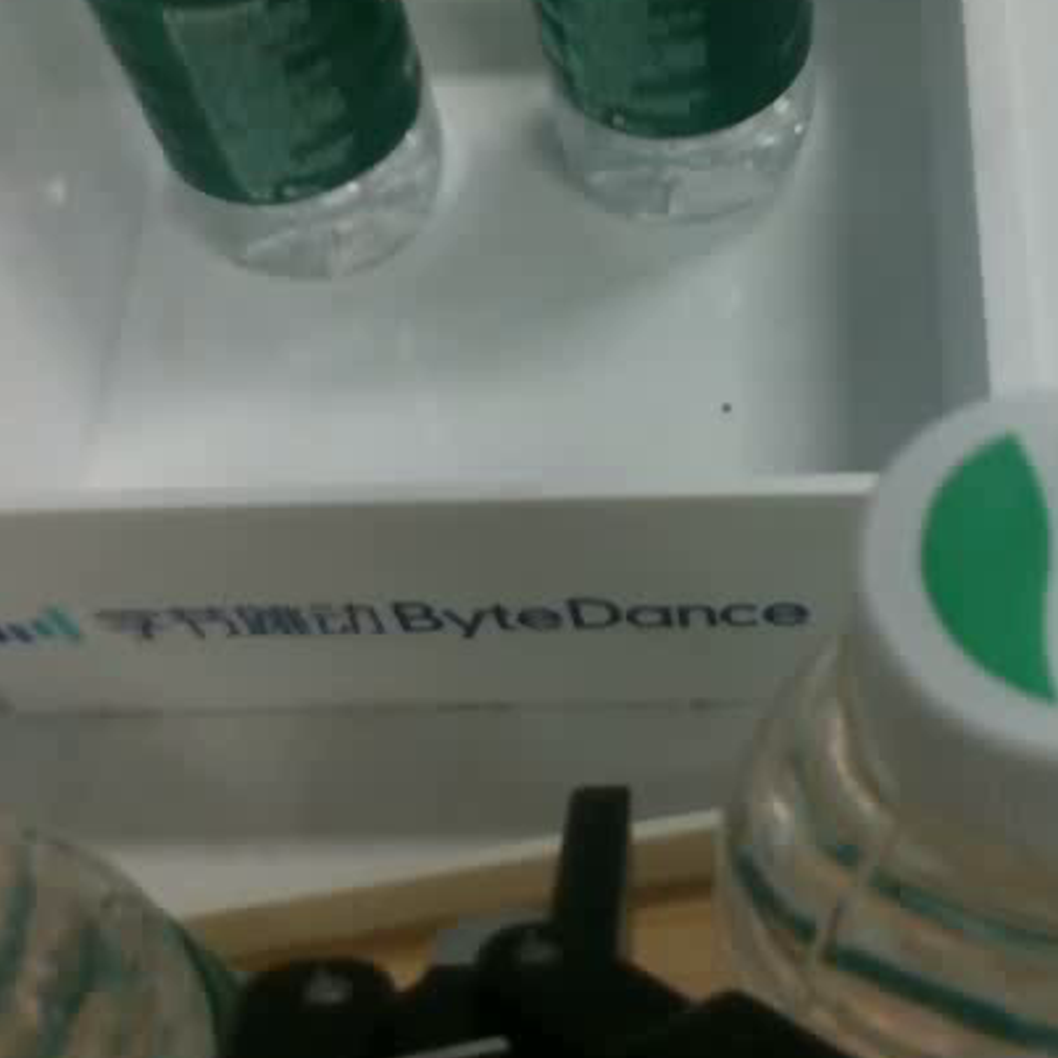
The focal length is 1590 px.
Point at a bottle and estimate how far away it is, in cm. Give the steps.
Location: (264, 43)
Edges: (148, 113), (410, 25)
Size in pixels = √((410 - 148)² + (113 - 25)²) = 276 px
Physical size ≈ 5.7 cm
Depth = focal length · physical size / size in pixels = 1590 · 5.7 / 276 = 32.8 cm
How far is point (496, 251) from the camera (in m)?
0.372
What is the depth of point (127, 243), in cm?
37.3
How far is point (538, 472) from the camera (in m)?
0.342
